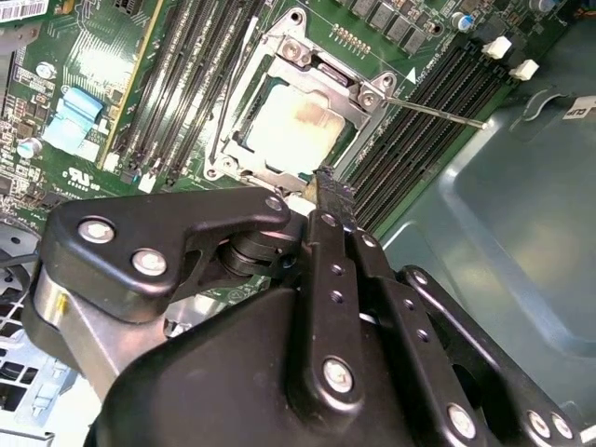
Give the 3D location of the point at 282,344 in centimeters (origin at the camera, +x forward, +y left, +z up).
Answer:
(7.3, 0.3, -2.4)

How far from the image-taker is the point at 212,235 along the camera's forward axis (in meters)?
0.093

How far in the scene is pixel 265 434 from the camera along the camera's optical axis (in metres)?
0.055

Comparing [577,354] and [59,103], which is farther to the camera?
[59,103]

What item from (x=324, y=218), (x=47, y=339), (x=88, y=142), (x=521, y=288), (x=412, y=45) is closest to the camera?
(x=47, y=339)

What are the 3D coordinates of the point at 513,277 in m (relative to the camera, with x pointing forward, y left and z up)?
(0.159, -0.094, -0.024)

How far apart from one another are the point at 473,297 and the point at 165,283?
0.493 feet

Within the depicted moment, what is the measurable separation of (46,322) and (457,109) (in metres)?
0.205

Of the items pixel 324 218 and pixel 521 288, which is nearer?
pixel 324 218

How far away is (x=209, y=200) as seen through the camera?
0.324ft

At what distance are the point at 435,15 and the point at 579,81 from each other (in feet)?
0.239

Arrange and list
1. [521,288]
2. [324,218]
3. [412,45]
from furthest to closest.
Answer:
[412,45], [521,288], [324,218]

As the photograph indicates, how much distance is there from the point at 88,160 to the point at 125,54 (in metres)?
0.065

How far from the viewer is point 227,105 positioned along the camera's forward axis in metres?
0.191

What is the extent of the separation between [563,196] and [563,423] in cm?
10.6

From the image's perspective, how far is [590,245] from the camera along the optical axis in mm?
137

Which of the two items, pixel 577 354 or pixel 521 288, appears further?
pixel 521 288

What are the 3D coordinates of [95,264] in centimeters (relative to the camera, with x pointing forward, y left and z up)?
(6.4, 3.5, -0.8)

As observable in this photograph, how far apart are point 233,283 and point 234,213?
0.022 metres

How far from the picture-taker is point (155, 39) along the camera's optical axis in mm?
157

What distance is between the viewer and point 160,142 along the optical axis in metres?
0.199

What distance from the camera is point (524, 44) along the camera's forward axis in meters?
0.181

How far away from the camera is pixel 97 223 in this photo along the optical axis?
72 mm
